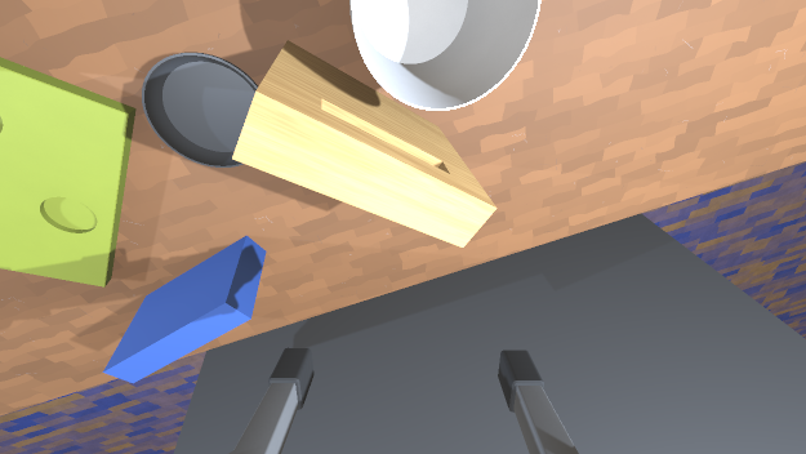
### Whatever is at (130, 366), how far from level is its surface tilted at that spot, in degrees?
1

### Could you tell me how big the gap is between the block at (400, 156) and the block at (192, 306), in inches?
5

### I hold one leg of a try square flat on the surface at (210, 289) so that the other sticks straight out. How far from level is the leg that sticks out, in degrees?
0

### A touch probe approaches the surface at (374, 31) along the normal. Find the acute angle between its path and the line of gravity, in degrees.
1

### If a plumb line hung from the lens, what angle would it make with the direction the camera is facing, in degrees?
39

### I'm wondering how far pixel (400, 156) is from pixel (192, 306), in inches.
8

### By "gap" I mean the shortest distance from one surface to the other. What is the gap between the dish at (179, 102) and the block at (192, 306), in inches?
3

